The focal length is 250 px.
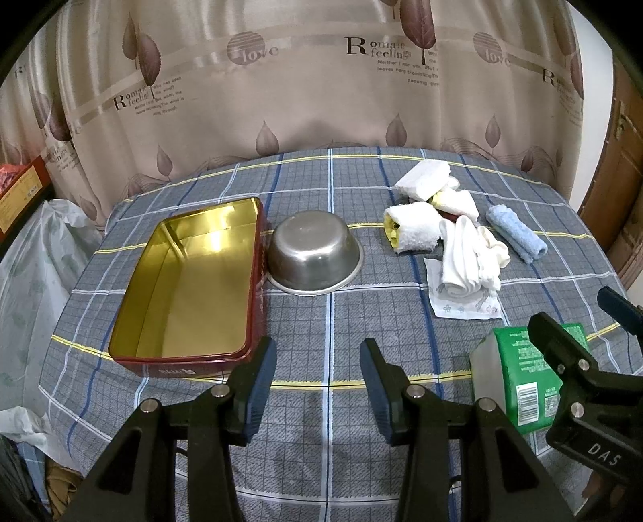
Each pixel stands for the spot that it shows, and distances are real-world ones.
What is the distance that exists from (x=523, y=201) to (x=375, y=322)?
460mm

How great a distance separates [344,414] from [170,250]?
344 mm

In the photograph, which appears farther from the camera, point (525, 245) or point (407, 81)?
point (407, 81)

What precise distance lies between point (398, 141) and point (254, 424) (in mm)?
575

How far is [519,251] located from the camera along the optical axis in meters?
0.28

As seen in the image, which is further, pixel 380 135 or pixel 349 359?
pixel 380 135

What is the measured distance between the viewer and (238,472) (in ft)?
0.51

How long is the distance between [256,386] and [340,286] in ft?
0.68

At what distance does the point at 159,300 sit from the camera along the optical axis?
28.6cm

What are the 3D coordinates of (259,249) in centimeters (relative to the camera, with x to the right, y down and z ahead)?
(-6.5, -3.0, 27.2)

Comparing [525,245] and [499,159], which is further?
[499,159]

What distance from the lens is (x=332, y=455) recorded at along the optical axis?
0.542 ft

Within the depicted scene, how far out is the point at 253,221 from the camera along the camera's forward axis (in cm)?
35.7

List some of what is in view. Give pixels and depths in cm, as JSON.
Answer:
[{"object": "upturned steel bowl", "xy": [315, 257], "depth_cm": 26.5}, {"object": "gold-lined tin", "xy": [193, 281], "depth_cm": 30.2}, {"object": "checked worktop", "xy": [329, 321], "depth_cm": 25.1}]

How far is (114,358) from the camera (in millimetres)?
184

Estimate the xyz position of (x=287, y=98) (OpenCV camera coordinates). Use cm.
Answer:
(-6.0, -35.8, 40.1)

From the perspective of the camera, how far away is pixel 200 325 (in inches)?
10.23

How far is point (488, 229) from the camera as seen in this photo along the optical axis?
0.32 m
